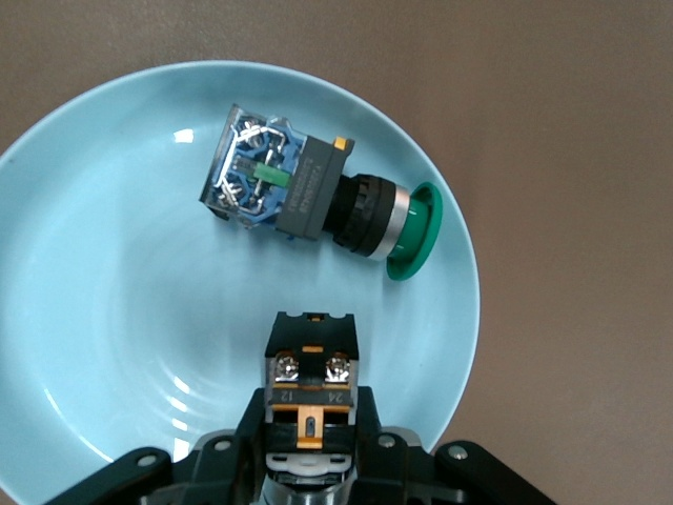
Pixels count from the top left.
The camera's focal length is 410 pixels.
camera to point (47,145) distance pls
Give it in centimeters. About 12.7 centimeters
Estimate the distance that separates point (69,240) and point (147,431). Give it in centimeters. About 7.8 centimeters
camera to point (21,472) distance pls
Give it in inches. About 5.4 inches
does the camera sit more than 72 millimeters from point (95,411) Yes
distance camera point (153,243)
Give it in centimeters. About 15.0 centimeters
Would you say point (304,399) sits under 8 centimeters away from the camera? No
